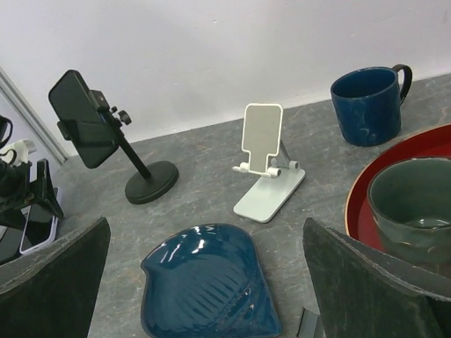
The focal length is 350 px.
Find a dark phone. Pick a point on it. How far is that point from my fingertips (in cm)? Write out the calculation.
Where the fingertips would meet: at (205, 226), depth ≈ 14.9 cm
Dark phone: at (69, 96), depth ≈ 54.0 cm
Forward = object depth - fingertip depth = 54.0 - 14.9 = 39.1 cm
Right of the fingertips ≈ -22.0 cm
Down from the fingertips ≈ -15.0 cm
Total distance = sqrt(forward^2 + right^2 + down^2) = sqrt(39.1^2 + (-22.0)^2 + (-15.0)^2) = 47.3 cm
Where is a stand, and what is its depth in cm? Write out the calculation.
Pixel: (262, 197)
Edges: (269, 105), (269, 220)
Apparent span = 220 - 105 = 115 px
Actual span ≈ 15.3 cm
Depth = focal length * actual span / apparent span = 350 * 15.3 / 115 = 46.6 cm
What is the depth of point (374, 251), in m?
0.104
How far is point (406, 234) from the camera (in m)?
0.279
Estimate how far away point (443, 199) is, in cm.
32.0
